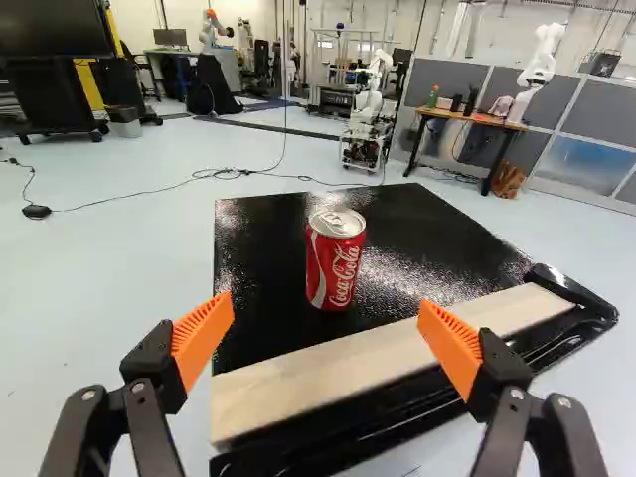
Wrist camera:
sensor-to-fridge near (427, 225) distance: 0.44 metres
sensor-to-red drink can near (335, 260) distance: 0.23 metres
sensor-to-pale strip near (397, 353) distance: 0.23 metres
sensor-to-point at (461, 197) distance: 2.61 metres
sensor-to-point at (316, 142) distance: 3.88 metres
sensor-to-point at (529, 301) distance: 0.30 metres
